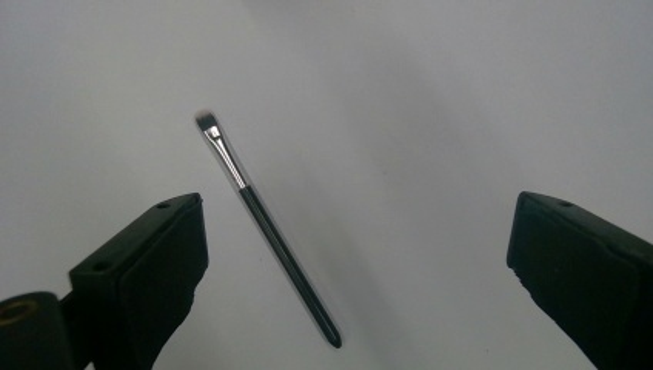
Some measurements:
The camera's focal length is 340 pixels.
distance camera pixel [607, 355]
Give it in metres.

Pixel [607, 355] sits about 0.064 metres away.

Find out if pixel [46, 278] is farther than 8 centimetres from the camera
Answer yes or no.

Yes.

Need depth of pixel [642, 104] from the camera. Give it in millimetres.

The camera is 216 millimetres from pixel [642, 104].

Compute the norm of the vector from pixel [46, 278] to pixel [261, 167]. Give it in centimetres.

Just about 13.1 centimetres.

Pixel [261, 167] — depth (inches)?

Its depth is about 7.7 inches.

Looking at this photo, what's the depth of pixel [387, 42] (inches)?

Depth: 8.3 inches.

